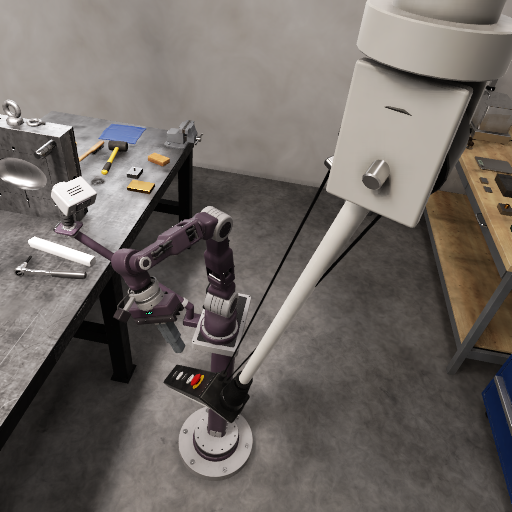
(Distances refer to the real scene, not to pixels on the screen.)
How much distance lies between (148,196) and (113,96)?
219.7cm

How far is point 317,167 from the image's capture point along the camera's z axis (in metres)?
4.02

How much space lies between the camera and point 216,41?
11.412ft

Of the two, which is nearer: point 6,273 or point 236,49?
point 6,273

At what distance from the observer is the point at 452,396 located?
2.49m

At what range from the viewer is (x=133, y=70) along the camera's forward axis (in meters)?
3.73

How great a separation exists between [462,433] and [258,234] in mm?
1947

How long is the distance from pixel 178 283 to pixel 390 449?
164.0 cm

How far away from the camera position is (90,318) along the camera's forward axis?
2659 mm

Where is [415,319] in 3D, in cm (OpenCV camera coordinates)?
(107.8, 42.9, 292.9)

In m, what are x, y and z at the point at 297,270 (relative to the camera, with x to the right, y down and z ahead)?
(0.306, 0.107, 3.194)

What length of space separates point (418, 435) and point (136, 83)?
3460 mm

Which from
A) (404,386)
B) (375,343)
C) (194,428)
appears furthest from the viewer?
(375,343)

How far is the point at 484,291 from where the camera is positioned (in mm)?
2843

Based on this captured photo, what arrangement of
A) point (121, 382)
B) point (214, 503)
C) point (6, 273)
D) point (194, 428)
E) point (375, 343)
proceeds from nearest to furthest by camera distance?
point (6, 273) → point (214, 503) → point (194, 428) → point (121, 382) → point (375, 343)

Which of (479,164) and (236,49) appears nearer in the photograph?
(479,164)

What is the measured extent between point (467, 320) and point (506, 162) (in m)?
1.07

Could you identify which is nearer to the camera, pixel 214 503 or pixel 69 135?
pixel 69 135

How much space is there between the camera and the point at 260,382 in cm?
243.1

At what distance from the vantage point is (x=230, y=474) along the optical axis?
6.558ft

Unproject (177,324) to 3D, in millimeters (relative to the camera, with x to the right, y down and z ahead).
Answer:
(-487, 425, 2691)

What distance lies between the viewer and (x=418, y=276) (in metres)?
3.28

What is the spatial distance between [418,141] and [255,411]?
2.22 metres
